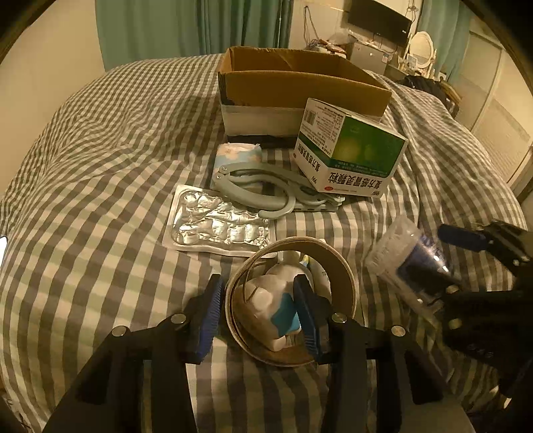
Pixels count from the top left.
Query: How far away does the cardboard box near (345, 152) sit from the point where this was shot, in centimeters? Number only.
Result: 15.2
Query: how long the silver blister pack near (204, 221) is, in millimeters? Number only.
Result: 93
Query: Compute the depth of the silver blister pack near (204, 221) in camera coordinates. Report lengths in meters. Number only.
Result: 0.166
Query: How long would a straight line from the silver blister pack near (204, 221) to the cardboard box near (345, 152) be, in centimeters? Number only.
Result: 13.1
